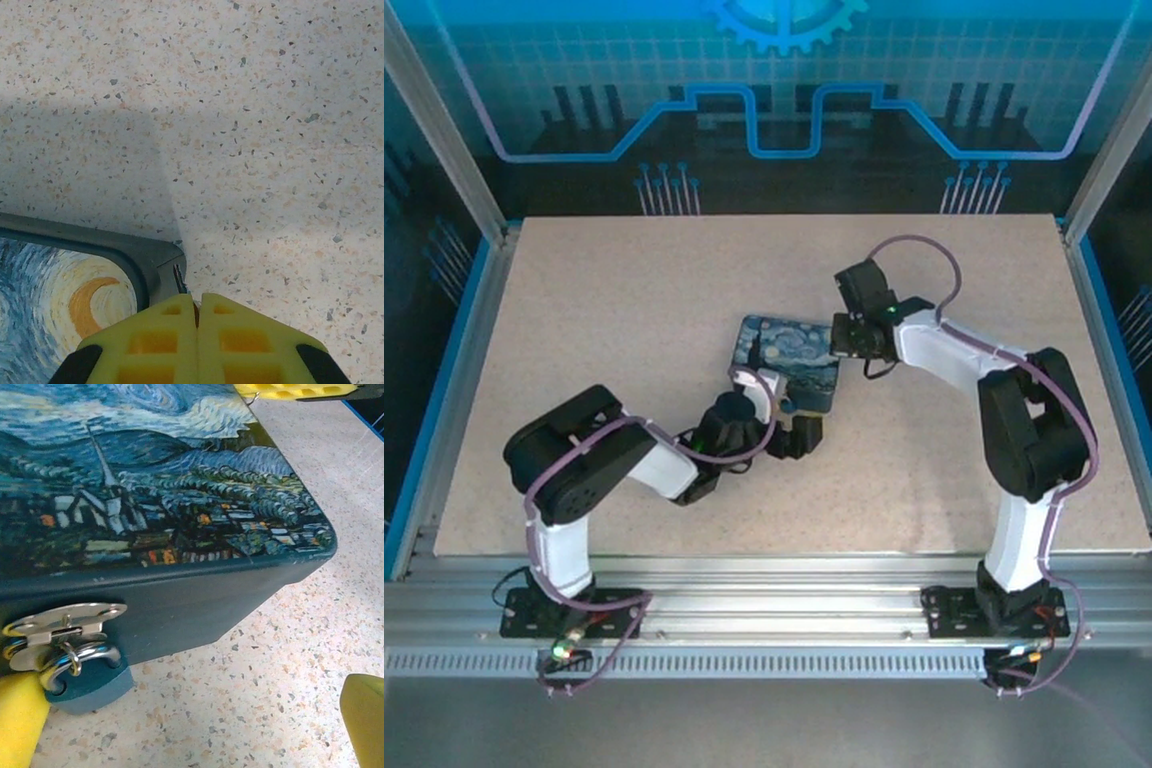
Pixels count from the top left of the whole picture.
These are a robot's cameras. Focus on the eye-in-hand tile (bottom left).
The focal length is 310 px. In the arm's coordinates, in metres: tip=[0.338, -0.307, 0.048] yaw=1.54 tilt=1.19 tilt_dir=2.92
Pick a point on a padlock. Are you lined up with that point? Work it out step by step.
Padlock: at (91, 684)
Where the gripper would land if it went straight down: (153, 717)
Gap right in the picture ≈ -0.029 m
Gap up in the picture ≈ 0.000 m
Picture right, in the arm's axes = (cos(yaw), sin(yaw)) = (cos(1.54), sin(1.54)) = (0.031, 1.000)
Picture up, in the arm's axes = (-sin(yaw), cos(yaw)) = (-1.000, 0.031)
Move = gap right × picture right + gap up × picture up = -0.029 × (0.031, 1.000) + 0.000 × (-1.000, 0.031) = (-0.001, -0.029) m
New position = tip + move = (0.338, -0.307) + (-0.001, -0.029) = (0.337, -0.336) m
Length of the move = √((-0.001)² + (-0.029)²) = 0.029 m
Lined up (within 0.02 m)? 0.029 ≥ 0.02, so no
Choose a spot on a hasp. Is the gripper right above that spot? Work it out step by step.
Hasp: at (61, 623)
Where the gripper would land if it went straight down: (153, 717)
Gap right in the picture ≈ -0.041 m
Gap up in the picture ≈ 0.001 m
Picture right, in the arm's axes = (cos(yaw), sin(yaw)) = (cos(1.54), sin(1.54)) = (0.031, 1.000)
Picture up, in the arm's axes = (-sin(yaw), cos(yaw)) = (-1.000, 0.031)
Move = gap right × picture right + gap up × picture up = -0.041 × (0.031, 1.000) + 0.001 × (-1.000, 0.031) = (-0.002, -0.041) m
New position = tip + move = (0.338, -0.307) + (-0.002, -0.041) = (0.336, -0.348) m
Length of the move = √((-0.002)² + (-0.041)²) = 0.041 m
Lined up (within 0.02 m)? 0.041 ≥ 0.02, so no
